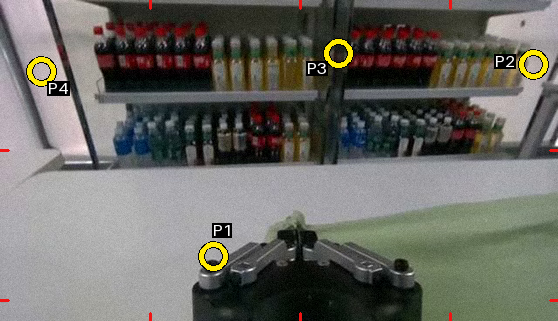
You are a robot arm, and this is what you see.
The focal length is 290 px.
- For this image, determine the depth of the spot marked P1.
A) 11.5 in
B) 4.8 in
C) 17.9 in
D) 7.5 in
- A) 11.5 in
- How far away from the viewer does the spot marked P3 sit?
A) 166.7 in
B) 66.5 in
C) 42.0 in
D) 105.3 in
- C) 42.0 in
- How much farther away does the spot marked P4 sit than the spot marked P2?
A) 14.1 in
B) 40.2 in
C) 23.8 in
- A) 14.1 in
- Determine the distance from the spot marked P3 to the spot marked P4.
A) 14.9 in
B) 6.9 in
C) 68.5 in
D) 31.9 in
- C) 68.5 in
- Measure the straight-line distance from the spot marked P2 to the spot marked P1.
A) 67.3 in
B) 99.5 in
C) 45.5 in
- A) 67.3 in
